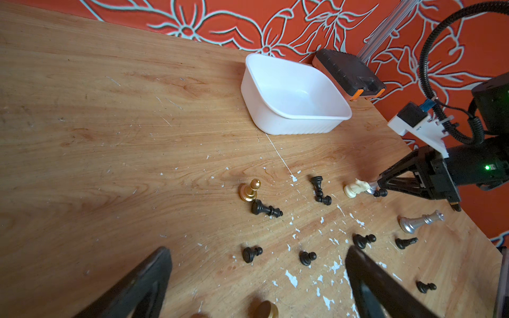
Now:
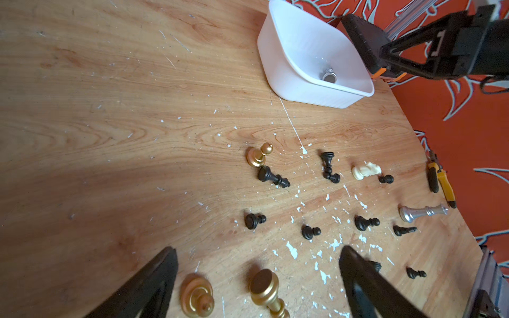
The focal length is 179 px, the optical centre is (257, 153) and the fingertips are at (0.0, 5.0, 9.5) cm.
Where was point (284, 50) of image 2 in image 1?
[261, 96]
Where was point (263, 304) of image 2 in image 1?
out of view
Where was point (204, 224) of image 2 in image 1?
[204, 264]
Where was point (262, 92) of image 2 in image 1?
[249, 132]
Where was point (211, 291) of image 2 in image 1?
out of view
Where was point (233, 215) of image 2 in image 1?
[231, 251]
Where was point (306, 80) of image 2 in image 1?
[285, 117]
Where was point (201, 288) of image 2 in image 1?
out of view
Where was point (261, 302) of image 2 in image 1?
out of view
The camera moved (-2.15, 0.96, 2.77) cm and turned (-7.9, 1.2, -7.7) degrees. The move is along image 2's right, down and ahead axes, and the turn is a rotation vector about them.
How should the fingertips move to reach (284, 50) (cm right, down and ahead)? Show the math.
In image 1: (261, 96)
Lens distortion: small, but non-square pixels can throw off triangulation
Depth by eye: about 24.6 cm
Right of the camera: about 3.7 cm
Down from the camera: about -13.3 cm
Offset = (right, down, depth) - fingertips = (3.7, -13.3, 24.6) - (0.0, 5.0, 9.5) = (3.7, -18.3, 15.1) cm
Between the fingers? no
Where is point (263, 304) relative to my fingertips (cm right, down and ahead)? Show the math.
In image 1: out of view, so can't triangulate
Depth by eye: about 15.6 cm
Right of the camera: about 0.5 cm
Down from the camera: about 12.4 cm
Offset = (right, down, depth) - fingertips = (0.5, 12.4, 15.6) - (0.0, 5.0, 9.5) = (0.5, 7.4, 6.1) cm
Between the fingers? no
